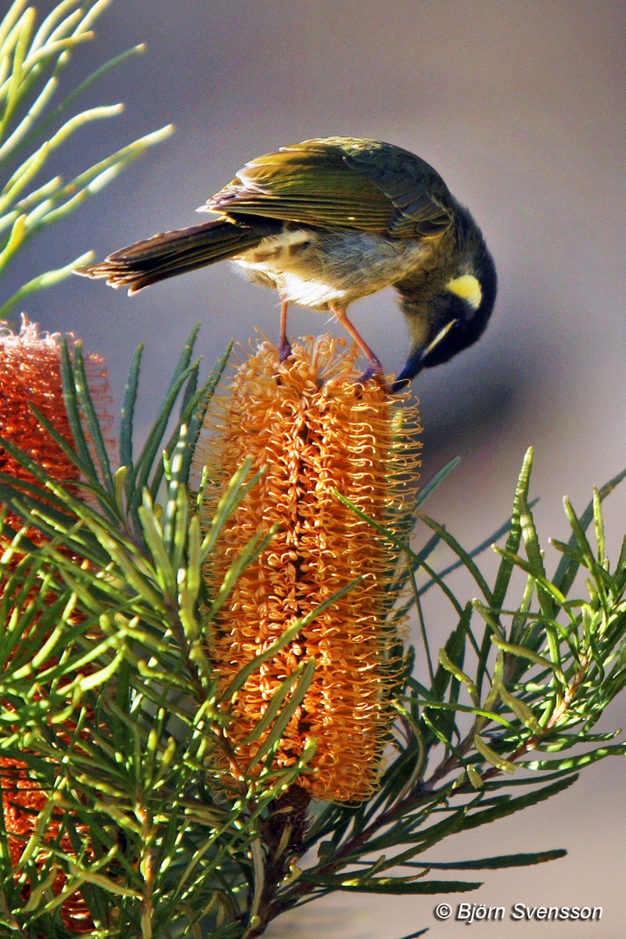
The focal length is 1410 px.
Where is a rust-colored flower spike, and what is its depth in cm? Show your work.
Location: (311, 554)
Edge pixels: (308, 339), (319, 798)
Size in the image = √((319 − 308)² + (798 − 339)²) = 459 px
Real size ≈ 15.0 cm
Distance from the camera = focal length × real size ÷ size in the image = 1410 × 15.0 ÷ 459 = 46.1 cm
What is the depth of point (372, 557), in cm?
46.9
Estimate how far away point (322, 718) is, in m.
0.459
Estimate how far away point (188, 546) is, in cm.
40.5
